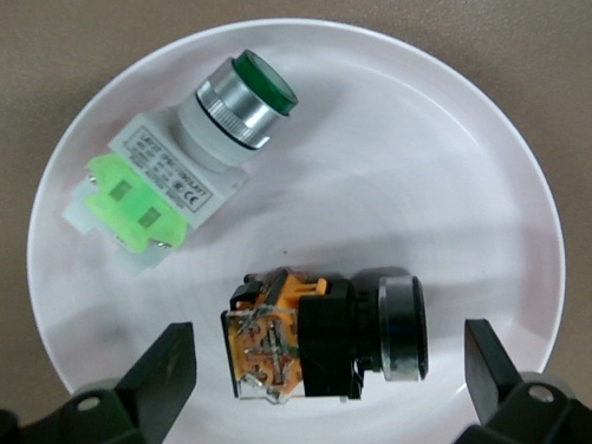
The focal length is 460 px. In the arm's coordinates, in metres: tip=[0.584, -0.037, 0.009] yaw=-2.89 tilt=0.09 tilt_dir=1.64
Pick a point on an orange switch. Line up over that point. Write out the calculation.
Orange switch: at (323, 339)
Where the gripper would land: (329, 328)
Gap right in the picture ≈ -0.001 m
Gap up in the picture ≈ 0.004 m
Picture right, in the arm's axes = (cos(yaw), sin(yaw)) = (cos(-2.89), sin(-2.89)) = (-0.969, -0.249)
Picture up, in the arm's axes = (-sin(yaw), cos(yaw)) = (0.249, -0.969)
Move = gap right * picture right + gap up * picture up = -0.001 * (-0.969, -0.249) + 0.004 * (0.249, -0.969) = (0.002, -0.004) m
Target = tip + move = (0.584, -0.037) + (0.002, -0.004) = (0.586, -0.041) m
Length of the move = sqrt(0.002^2 + (-0.004)^2) = 0.004 m
Lined up to begin with (within 0.02 m)? 0.004 < 0.02, so yes
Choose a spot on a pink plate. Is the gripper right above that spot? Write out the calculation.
Pink plate: at (451, 174)
Where the gripper would land: (329, 328)
Gap right in the picture ≈ 0.045 m
Gap up in the picture ≈ 0.054 m
Picture right, in the arm's axes = (cos(yaw), sin(yaw)) = (cos(-2.89), sin(-2.89)) = (-0.969, -0.249)
Picture up, in the arm's axes = (-sin(yaw), cos(yaw)) = (0.249, -0.969)
Move = gap right * picture right + gap up * picture up = 0.045 * (-0.969, -0.249) + 0.054 * (0.249, -0.969) = (-0.030, -0.064) m
Target = tip + move = (0.584, -0.037) + (-0.030, -0.064) = (0.554, -0.101) m
Length of the move = sqrt((-0.030)^2 + (-0.064)^2) = 0.071 m
Lined up (within 0.02 m)? 0.071 >= 0.02, so no
